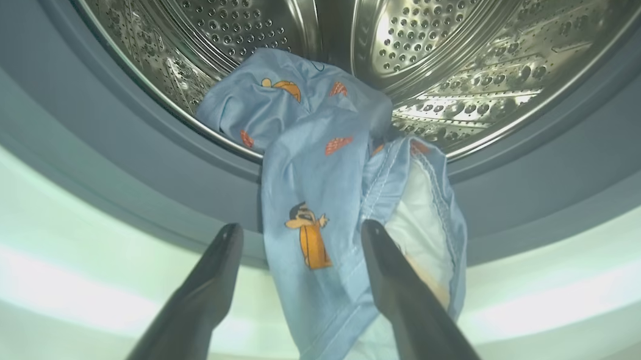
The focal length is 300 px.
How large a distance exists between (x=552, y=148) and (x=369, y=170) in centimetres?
10.6

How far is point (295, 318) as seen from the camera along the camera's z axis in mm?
129

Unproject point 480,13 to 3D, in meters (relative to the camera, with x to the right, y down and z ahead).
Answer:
(0.205, -0.213, 0.374)

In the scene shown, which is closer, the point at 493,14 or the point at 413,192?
the point at 413,192

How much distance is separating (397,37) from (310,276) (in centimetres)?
37.9

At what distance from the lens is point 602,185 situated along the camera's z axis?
0.132 meters

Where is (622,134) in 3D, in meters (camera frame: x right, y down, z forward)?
(0.138, -0.021, 0.133)

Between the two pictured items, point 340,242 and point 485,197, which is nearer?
point 340,242

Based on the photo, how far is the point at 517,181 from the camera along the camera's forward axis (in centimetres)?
16.4

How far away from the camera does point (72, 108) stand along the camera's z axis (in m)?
0.126

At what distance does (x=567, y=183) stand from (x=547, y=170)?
0.013 meters

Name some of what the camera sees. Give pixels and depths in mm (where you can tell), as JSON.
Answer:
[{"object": "grey gasket", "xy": [103, 146]}, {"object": "clothes", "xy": [317, 208], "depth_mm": 139}, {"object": "drum", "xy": [439, 55]}]

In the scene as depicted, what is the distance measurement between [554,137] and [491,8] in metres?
0.292

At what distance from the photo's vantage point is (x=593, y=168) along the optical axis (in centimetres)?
13.9

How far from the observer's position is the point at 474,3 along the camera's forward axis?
1.224 feet

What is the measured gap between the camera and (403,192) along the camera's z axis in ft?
0.428

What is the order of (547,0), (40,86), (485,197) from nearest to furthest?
(40,86) < (485,197) < (547,0)

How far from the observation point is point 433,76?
0.414m
